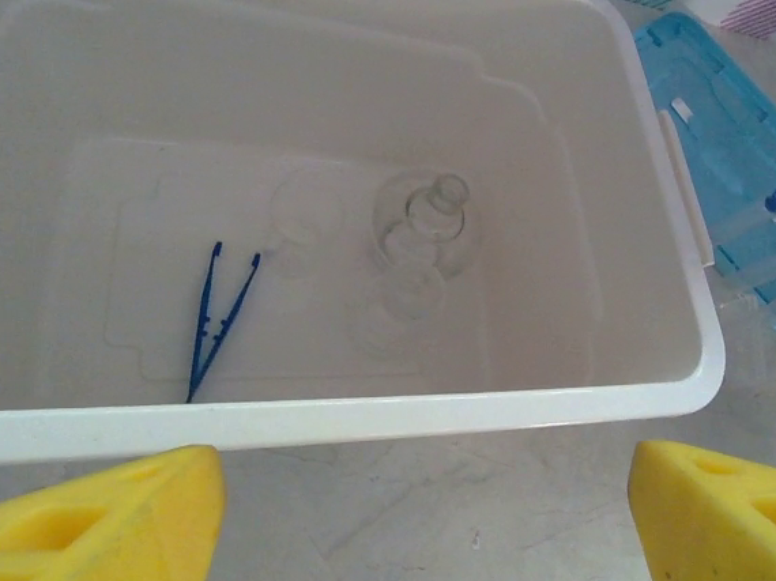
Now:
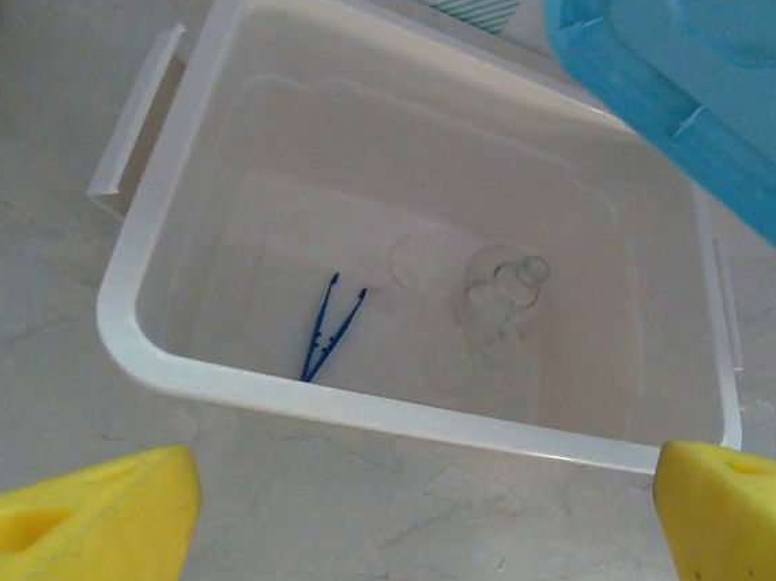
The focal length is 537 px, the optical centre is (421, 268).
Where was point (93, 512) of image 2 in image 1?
on the gripper
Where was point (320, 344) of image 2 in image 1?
[210, 332]
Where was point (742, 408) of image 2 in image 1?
[724, 304]
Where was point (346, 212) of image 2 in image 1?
[219, 167]
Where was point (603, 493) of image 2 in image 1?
[582, 431]
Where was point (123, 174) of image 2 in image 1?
out of view
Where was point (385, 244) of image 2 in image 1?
[276, 196]
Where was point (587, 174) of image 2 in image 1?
[495, 62]
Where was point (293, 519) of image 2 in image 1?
hidden
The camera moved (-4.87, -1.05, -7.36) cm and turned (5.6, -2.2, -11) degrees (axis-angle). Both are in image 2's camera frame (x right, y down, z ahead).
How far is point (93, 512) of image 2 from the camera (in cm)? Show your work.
Match in image 1: it moves with the camera, so can't triangulate
Depth ≈ 6.7 cm
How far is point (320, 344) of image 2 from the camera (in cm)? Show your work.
Match in image 1: (210, 332)
Lens distortion: small
Corrected for the turn = (210, 332) rotated by (-5.6, 2.2, 11) degrees = (218, 345)
Disparity in x = 218 - 320 = -102 px
Pixels from centre = 218 - 421 = -203 px
Depth = (focal length × move right - pixels from centre × move ahead) / disparity = (537 × (-4.87) - (-203) × (-7.36)) / (-102) = (-2615.19 - 1494.08) / (-102) = -4109.27 / (-102) = 40.3 cm
